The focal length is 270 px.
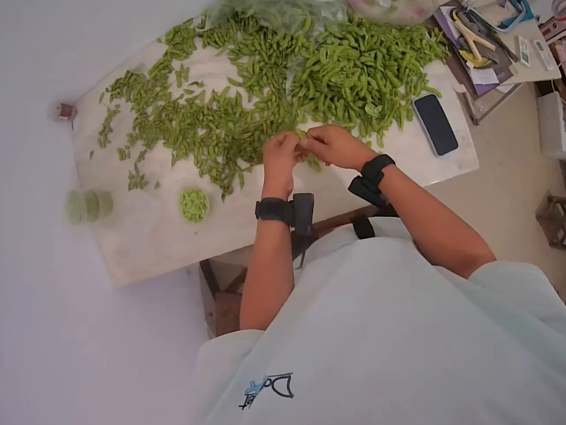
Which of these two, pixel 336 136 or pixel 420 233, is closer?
pixel 420 233

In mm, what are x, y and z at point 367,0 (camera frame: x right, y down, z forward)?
(230, -607, 560)

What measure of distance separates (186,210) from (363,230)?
17.81 inches

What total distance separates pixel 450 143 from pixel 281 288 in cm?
54.7

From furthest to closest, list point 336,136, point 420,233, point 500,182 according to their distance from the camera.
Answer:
point 500,182, point 336,136, point 420,233

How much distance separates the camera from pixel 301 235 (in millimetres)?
447

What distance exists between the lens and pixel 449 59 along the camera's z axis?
1.867 feet

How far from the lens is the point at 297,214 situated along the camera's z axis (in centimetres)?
44.2

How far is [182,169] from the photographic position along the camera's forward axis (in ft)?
2.26

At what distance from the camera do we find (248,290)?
15.51 inches

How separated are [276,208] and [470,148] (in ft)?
1.81

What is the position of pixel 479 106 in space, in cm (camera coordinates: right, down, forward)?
(114.7, -64.5, 118.5)

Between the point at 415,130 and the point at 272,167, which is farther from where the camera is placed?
the point at 415,130

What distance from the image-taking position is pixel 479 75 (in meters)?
0.55

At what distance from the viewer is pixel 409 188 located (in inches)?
14.43

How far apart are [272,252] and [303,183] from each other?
14.89 inches

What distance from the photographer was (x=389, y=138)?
24.06 inches

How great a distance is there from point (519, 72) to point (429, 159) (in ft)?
1.69

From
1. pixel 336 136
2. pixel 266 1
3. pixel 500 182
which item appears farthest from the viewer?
pixel 500 182

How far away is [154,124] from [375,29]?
647 millimetres

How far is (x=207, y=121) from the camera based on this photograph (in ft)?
2.14

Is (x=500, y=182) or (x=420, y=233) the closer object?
(x=420, y=233)

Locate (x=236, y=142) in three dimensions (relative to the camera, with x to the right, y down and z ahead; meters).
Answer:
(-0.116, -0.174, 0.651)
